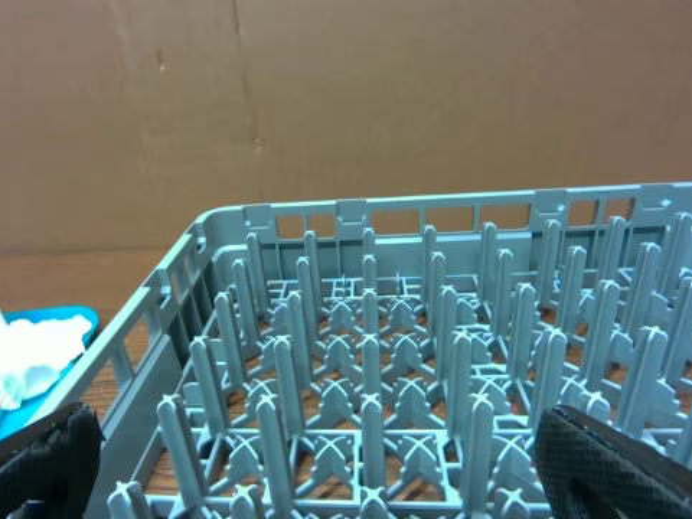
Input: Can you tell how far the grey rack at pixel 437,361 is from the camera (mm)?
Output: It's roughly 359 millimetres from the lens.
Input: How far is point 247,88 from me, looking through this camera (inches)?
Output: I'd estimate 21.7 inches.
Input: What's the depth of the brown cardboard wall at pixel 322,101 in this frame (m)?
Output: It's 0.554 metres away.
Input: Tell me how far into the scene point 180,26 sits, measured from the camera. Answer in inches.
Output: About 20.6 inches from the camera.
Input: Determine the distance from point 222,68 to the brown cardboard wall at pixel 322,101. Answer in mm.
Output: ~123 millimetres
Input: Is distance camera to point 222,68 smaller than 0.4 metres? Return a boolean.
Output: False
